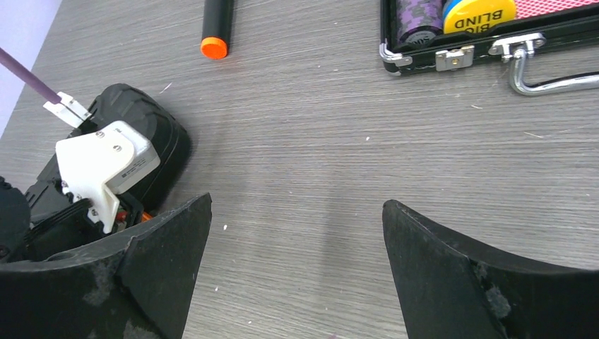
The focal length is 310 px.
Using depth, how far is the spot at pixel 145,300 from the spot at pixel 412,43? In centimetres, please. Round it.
27 centimetres

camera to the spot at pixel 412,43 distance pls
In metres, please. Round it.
0.26 metres

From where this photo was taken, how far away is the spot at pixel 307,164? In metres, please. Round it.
0.31 metres

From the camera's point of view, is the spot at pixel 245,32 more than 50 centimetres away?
no

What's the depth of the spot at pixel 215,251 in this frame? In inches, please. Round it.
13 inches

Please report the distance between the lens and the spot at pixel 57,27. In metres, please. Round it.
0.65 metres

